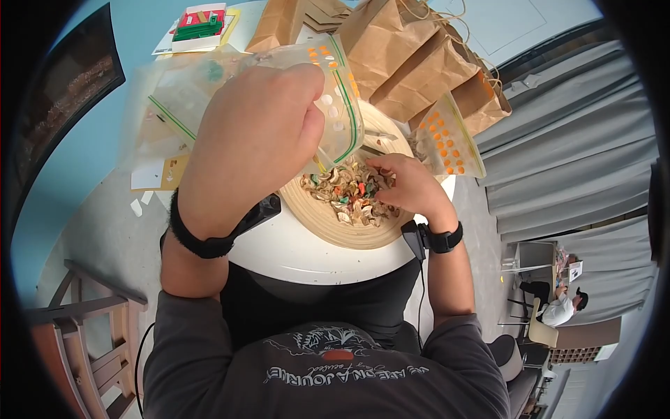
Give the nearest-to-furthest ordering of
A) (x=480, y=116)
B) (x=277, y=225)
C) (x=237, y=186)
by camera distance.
(x=237, y=186) → (x=277, y=225) → (x=480, y=116)

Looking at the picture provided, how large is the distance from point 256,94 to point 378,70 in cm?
35.9

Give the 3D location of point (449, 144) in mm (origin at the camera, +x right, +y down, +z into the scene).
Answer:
(223, -135, 369)

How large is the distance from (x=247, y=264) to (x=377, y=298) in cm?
34.8

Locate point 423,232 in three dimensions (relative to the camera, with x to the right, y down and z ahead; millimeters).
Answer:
(138, 32, 322)

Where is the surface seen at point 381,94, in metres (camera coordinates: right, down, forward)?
(0.102, -0.269, 0.428)

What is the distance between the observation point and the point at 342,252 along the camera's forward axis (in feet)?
1.196

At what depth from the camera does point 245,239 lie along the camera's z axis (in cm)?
29.5

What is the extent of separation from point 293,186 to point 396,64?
31.2 centimetres

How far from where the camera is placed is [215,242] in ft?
0.485

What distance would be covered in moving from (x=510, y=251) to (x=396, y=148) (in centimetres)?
261.6

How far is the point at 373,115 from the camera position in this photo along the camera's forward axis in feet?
1.352

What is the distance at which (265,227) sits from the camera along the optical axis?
31.4 cm

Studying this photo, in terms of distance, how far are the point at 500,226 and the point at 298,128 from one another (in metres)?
2.616

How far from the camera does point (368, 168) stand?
1.299 feet

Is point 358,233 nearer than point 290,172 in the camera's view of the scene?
No

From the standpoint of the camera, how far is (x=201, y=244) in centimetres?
14.0

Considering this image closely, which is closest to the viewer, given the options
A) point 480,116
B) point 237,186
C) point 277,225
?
point 237,186

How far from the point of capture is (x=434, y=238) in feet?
0.997

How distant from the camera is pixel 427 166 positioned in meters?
0.424

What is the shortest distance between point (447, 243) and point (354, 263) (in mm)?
163
